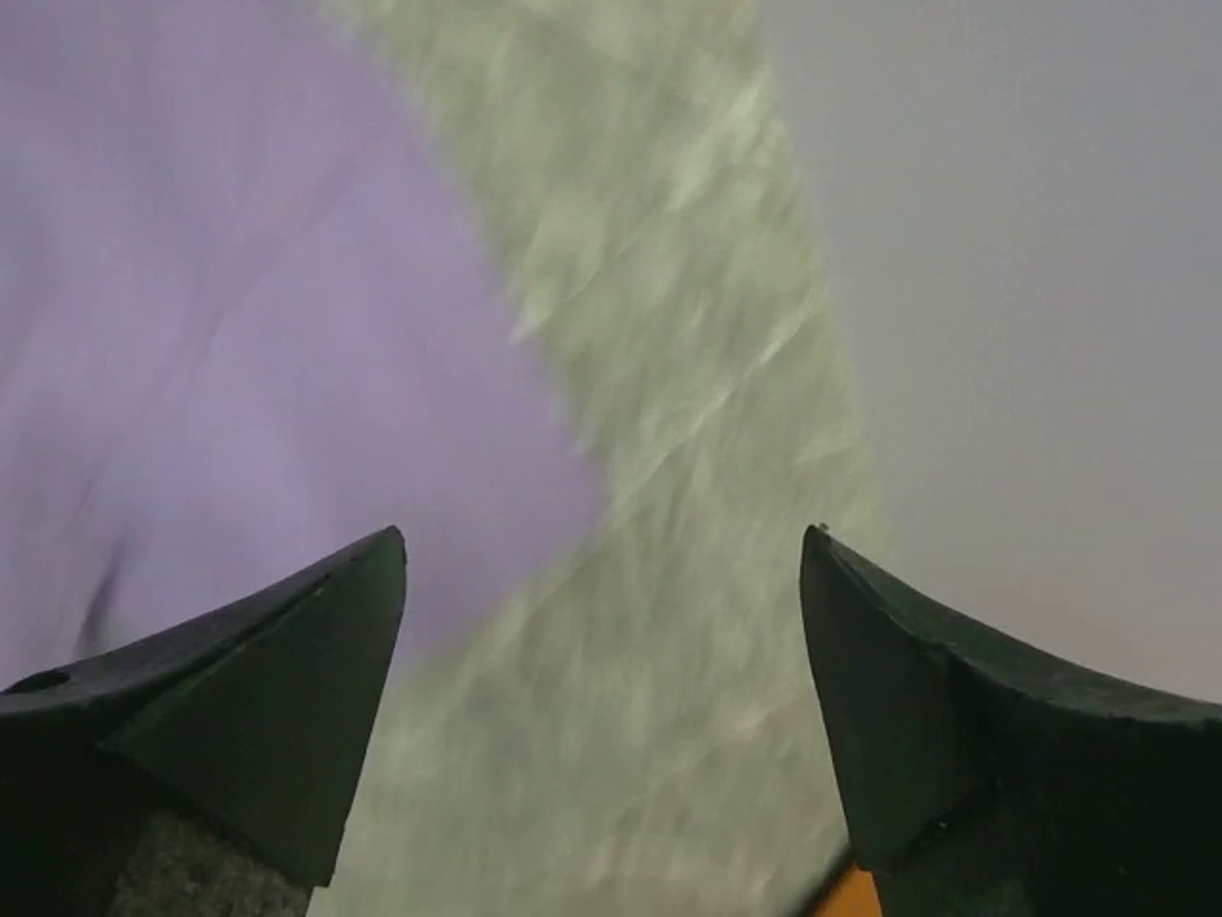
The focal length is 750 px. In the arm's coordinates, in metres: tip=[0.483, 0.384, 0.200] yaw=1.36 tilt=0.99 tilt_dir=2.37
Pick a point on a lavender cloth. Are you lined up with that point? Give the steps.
Lavender cloth: pixel (260, 363)
Spot straight below the gripper: (329, 472)
Error right in the picture ≈ -0.023 m
Error up in the picture ≈ 0.041 m
Picture right, in the arm's axes = (cos(yaw), sin(yaw)) = (cos(1.36), sin(1.36)) = (0.209, 0.978)
Picture up, in the arm's axes = (-sin(yaw), cos(yaw)) = (-0.978, 0.209)
Move = error right · picture right + error up · picture up = -0.023 · (0.209, 0.978) + 0.041 · (-0.978, 0.209) = (-0.045, -0.014) m
Goal = tip + move = (0.483, 0.384) + (-0.045, -0.014) = (0.438, 0.370) m
Length of the move = √((-0.045)² + (-0.014)²) = 0.047 m
Lined up (within 0.02 m)? 0.047 ≥ 0.02, so no
